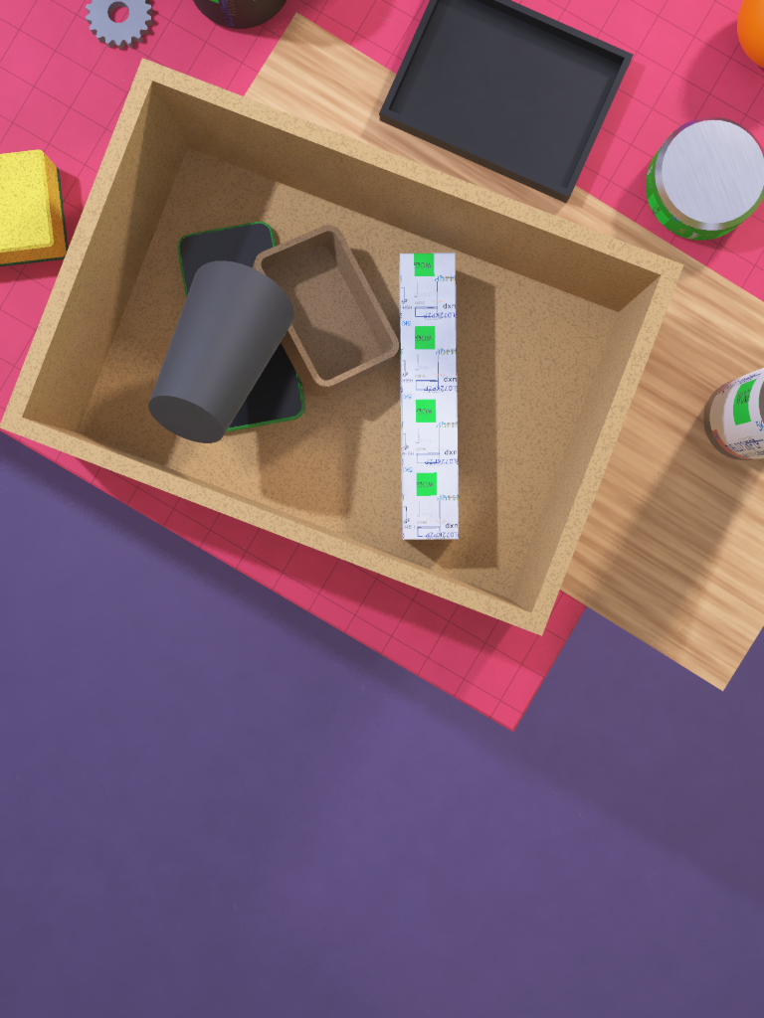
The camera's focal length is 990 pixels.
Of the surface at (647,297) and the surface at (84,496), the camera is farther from the surface at (84,496).
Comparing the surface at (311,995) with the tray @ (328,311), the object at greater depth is the surface at (311,995).
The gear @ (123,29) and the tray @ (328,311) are 27 cm apart.
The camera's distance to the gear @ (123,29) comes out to 76 cm.
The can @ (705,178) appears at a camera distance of 73 cm.
